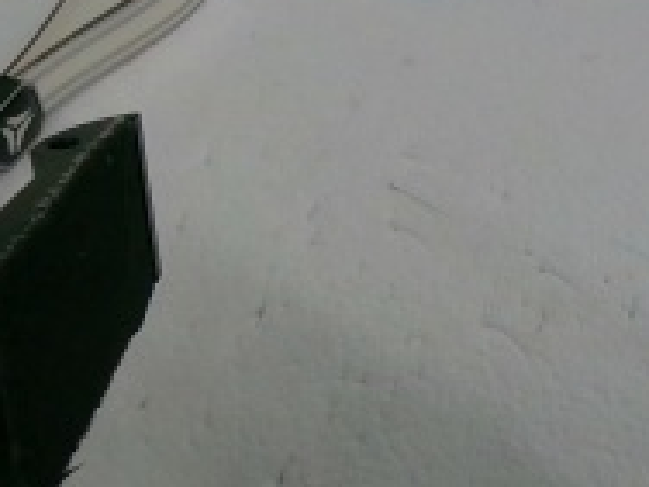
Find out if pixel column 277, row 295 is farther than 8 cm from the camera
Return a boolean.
True
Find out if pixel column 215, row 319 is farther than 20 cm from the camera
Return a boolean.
False
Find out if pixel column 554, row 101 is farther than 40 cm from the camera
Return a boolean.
False
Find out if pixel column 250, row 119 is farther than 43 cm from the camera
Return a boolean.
False
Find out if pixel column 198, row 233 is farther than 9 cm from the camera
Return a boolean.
True
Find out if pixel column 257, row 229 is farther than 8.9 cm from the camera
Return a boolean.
True
